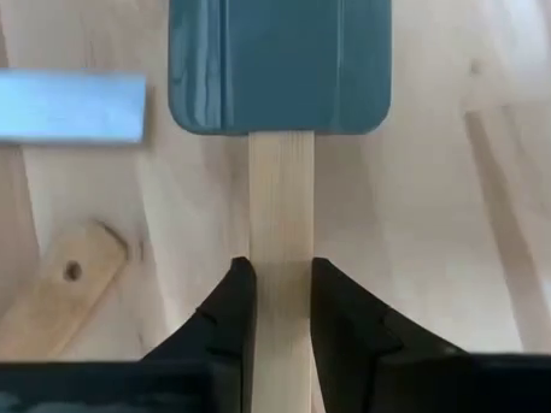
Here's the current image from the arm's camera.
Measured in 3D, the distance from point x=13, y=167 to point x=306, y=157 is 120 mm.
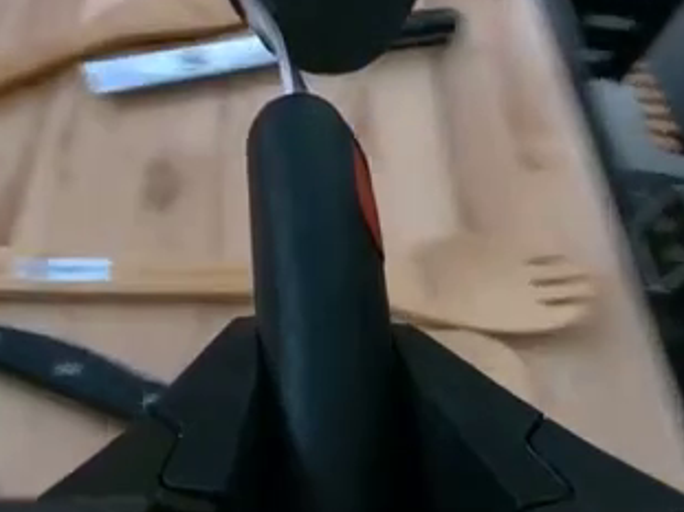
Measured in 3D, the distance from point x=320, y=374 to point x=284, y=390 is 5 mm.
